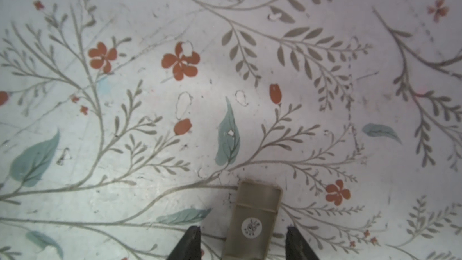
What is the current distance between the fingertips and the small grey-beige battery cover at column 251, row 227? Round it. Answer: Around 1 cm to the small grey-beige battery cover.
